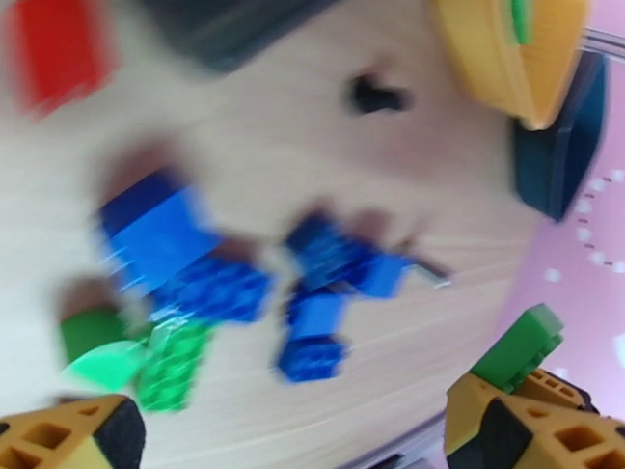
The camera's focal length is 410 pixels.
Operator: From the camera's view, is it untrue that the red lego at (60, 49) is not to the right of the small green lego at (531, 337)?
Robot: No.
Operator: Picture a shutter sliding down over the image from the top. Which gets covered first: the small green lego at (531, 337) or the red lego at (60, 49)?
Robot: The red lego.
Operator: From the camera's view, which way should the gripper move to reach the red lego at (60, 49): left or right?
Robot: Left.
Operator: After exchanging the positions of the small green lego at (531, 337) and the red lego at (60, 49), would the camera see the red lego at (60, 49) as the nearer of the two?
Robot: No.
